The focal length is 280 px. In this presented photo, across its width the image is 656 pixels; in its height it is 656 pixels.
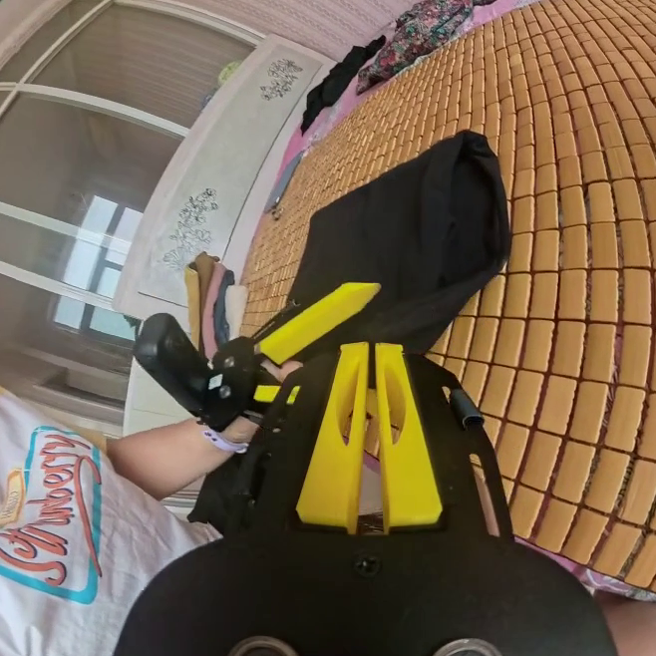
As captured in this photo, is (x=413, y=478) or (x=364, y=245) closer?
(x=413, y=478)

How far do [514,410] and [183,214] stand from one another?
1269 millimetres

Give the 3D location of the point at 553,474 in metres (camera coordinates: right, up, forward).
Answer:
(0.132, -0.087, 0.116)

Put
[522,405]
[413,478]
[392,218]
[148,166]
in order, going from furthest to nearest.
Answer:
1. [148,166]
2. [392,218]
3. [522,405]
4. [413,478]

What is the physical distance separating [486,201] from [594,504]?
25.2cm

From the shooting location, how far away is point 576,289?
13.4cm

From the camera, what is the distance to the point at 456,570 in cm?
3.6

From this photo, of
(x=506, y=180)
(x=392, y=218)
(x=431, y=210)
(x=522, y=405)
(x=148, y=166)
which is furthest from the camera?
(x=148, y=166)

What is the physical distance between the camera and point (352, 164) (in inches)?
20.24

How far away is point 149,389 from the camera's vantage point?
1.162 meters

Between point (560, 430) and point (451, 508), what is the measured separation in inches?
5.19

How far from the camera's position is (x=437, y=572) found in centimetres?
3.7

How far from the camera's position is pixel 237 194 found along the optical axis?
3.689 feet

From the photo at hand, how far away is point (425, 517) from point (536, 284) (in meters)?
0.184

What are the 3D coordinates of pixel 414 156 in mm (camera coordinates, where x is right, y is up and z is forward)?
(116, 251, 351)

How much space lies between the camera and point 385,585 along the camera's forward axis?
0.036 metres

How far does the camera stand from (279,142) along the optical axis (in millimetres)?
1175

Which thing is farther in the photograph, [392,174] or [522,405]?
[392,174]

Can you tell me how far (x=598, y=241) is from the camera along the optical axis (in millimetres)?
124

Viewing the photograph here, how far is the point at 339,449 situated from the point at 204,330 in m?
0.855

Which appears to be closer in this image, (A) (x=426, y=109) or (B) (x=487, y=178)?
(B) (x=487, y=178)

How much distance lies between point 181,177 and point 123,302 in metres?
0.562

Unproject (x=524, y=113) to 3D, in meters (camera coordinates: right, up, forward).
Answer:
(0.198, 0.237, 0.199)
